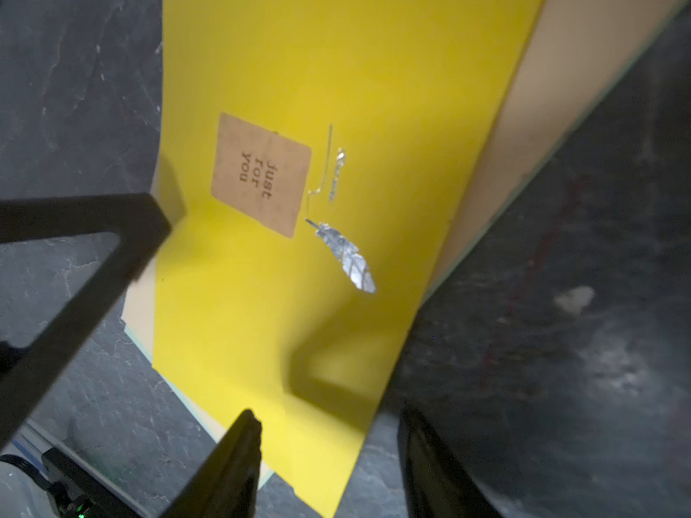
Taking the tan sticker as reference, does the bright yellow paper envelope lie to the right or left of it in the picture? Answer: right
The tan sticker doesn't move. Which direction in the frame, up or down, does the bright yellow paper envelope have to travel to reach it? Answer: down
